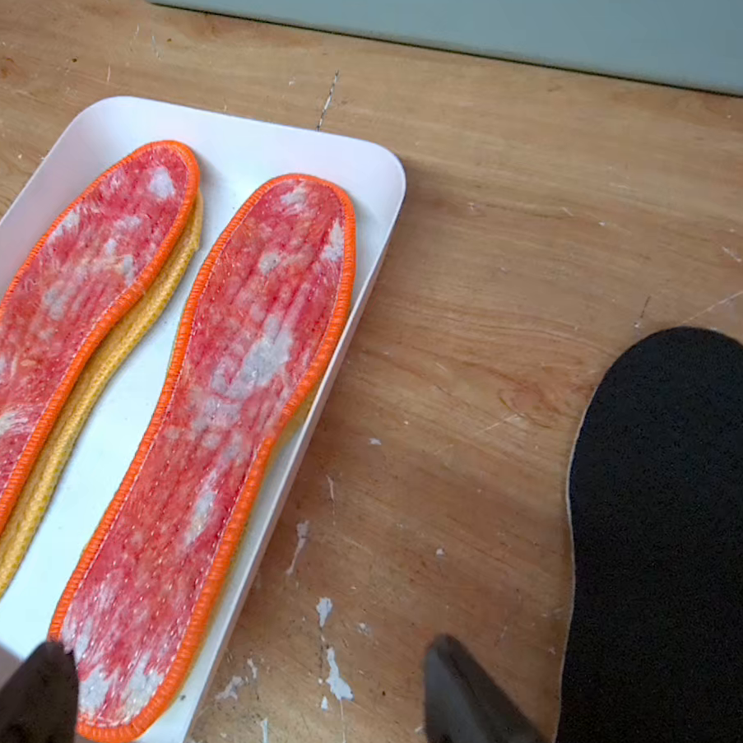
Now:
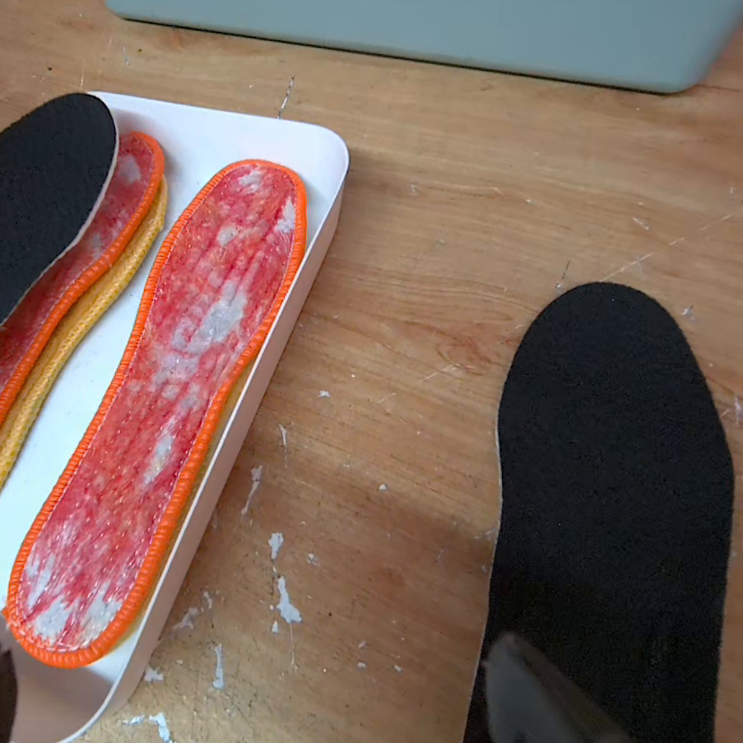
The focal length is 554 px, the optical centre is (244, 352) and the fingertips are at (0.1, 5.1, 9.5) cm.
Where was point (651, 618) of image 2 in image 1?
out of view
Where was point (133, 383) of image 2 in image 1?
[171, 430]
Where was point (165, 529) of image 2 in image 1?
[208, 596]
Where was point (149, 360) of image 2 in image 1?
[187, 405]
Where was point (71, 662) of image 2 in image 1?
[111, 738]
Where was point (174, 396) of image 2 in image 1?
[215, 446]
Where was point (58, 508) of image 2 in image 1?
[95, 567]
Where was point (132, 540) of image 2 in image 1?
[173, 606]
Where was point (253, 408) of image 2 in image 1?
[299, 458]
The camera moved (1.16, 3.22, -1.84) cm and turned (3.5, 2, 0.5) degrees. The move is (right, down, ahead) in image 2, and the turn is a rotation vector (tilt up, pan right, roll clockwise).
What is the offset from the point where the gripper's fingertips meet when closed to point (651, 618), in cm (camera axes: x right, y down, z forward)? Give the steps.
In image 1: out of view, so can't triangulate
Depth ≈ 18.9 cm
Right of the camera ≈ 13.9 cm
Down from the camera ≈ 8.5 cm
From the fingertips = (right, down, depth) − fingertips = (13.9, 8.5, 18.9) − (0.1, 5.1, 9.5) = (13.8, 3.4, 9.4) cm
Between the fingers? no
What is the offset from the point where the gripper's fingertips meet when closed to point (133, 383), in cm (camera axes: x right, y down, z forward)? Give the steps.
In image 1: (171, 430)
Lens distortion: small
With the camera's turn undone = (171, 430) rotated by (-3.5, -2, -0.5) degrees = (151, 466)
Parallax in y = 466 − 383 = 83 px
Pixels from centre = 466 − 352 = 114 px
Depth = (focal length × move down − pixels from centre × move ahead) / parallax = (554 × 3.22 − 114 × (-1.84)) / 83 = (1783.88 − (-209.76)) / 83 = 1993.64 / 83 = 24.0 cm
Right of the camera = (x − centre x) × depth / focal length = (133 − 244) × 24.0 / 554 = -4.8 cm
Down from the camera = (y − centre y) × depth / focal length = (383 − 352) × 24.0 / 554 = 1.3 cm
From the fingertips = (right, down, depth) − fingertips = (-4.8, 1.3, 24.0) − (0.1, 5.1, 9.5) = (-4.9, -3.8, 14.5) cm
Between the fingers? no
